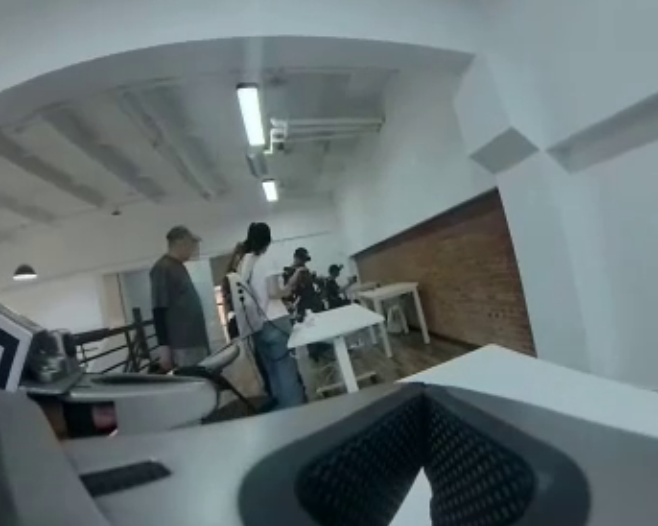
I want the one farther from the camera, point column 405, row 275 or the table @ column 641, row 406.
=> point column 405, row 275
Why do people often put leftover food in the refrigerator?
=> The cold slows the growth of bacteria, so the food stays safe to eat for longer.
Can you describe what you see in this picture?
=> I see a white room with a brick wall section, white tables, ceiling lights and several people standing in the background, with my dark gripper in the foreground.
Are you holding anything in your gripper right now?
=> No, I don't see anything held in my gripper.
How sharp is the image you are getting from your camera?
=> Somewhat soft and blurry.
